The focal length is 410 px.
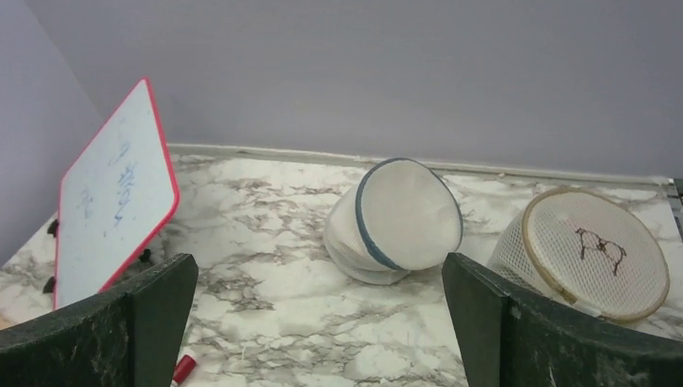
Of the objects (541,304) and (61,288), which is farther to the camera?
(61,288)

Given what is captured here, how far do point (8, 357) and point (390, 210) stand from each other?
506 millimetres

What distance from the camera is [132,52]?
81.5 cm

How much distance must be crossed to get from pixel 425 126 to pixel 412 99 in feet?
0.197

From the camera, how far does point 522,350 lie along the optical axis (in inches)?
3.42

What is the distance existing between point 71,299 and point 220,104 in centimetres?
45.2

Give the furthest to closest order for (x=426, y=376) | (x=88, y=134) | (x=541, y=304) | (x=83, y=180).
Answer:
1. (x=88, y=134)
2. (x=83, y=180)
3. (x=426, y=376)
4. (x=541, y=304)

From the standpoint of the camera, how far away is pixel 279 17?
2.235 ft

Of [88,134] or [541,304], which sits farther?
[88,134]

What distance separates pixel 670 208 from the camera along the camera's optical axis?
63.5cm

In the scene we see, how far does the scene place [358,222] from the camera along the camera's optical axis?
528 millimetres

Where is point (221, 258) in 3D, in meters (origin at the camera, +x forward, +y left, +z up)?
(0.683, 0.201, -0.108)

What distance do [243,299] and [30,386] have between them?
57.2cm

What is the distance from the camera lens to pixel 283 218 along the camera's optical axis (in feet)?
2.396

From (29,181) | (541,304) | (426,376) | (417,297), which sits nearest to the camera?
(541,304)

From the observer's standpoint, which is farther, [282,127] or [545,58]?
[282,127]

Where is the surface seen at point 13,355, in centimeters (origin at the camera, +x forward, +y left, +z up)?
(6.3, 5.2, -2.6)

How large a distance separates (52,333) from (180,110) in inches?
35.23

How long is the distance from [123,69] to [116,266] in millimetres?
489

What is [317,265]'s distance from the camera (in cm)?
64.5

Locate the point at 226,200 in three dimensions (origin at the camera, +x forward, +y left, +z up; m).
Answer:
(0.785, 0.220, -0.013)

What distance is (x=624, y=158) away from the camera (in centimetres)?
68.7

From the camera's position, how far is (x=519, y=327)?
89 mm
